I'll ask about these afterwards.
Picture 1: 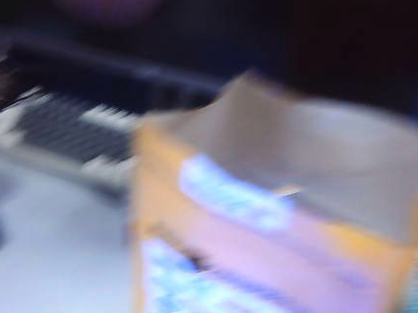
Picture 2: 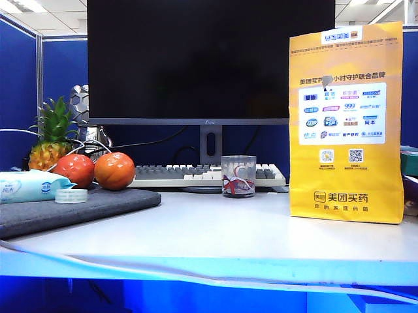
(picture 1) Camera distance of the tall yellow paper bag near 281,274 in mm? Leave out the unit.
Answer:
218
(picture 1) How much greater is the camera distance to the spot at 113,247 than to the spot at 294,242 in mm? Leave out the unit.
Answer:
340
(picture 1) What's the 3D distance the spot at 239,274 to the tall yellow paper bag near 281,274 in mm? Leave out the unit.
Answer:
28
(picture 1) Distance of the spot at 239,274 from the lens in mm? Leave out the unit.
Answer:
238
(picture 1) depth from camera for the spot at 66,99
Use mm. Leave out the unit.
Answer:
737
